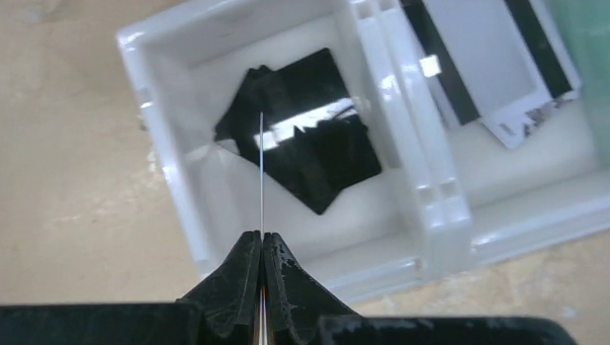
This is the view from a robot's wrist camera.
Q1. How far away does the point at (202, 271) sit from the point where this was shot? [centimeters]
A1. 21.3 cm from the camera.

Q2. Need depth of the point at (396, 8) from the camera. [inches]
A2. Roughly 7.8 in from the viewpoint.

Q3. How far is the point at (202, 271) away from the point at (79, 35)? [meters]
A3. 0.189 m or so.

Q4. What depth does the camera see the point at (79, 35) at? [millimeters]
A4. Estimated at 285 mm.

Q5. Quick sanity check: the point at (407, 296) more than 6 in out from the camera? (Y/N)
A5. Y

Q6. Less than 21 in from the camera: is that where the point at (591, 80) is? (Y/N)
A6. Y

